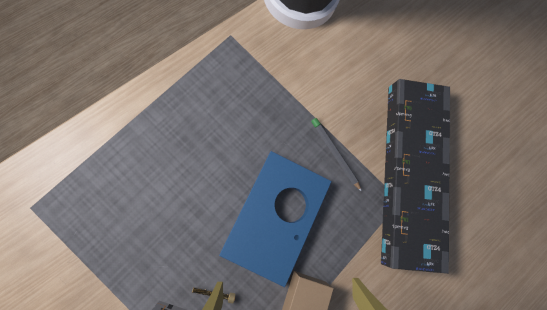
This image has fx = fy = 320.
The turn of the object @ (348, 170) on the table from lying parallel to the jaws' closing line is 58 deg.
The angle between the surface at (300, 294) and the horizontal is 0 deg.
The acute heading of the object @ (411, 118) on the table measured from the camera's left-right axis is 84 deg.
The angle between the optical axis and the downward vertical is 12 deg.
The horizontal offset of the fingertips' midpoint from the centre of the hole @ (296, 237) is 4 cm.
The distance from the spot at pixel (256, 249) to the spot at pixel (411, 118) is 21 cm.
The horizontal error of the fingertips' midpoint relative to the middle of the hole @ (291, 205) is 5 cm.
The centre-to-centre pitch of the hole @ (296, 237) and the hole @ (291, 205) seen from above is 3 cm.
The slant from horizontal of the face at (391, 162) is 90 deg.
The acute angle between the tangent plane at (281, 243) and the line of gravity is 90 deg.
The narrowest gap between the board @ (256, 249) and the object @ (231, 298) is 3 cm.
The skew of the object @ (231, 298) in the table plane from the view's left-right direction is 13 deg.
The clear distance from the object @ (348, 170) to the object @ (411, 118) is 3 cm.
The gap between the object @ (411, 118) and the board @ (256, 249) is 6 cm.
